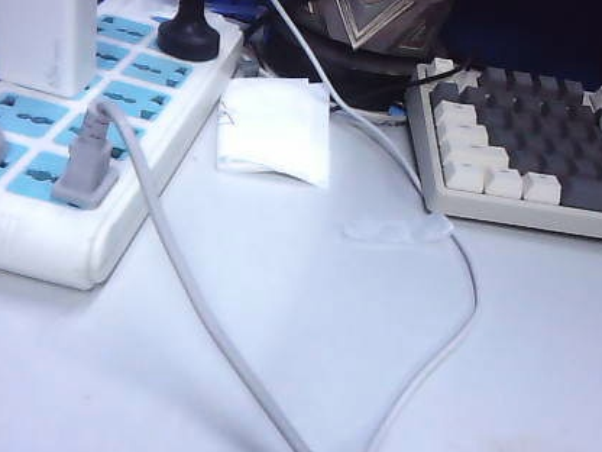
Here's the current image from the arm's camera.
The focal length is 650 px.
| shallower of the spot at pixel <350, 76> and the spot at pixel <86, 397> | spot at pixel <86, 397> |
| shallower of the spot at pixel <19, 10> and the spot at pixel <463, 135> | spot at pixel <19, 10> |
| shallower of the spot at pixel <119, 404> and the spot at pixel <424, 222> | spot at pixel <119, 404> |
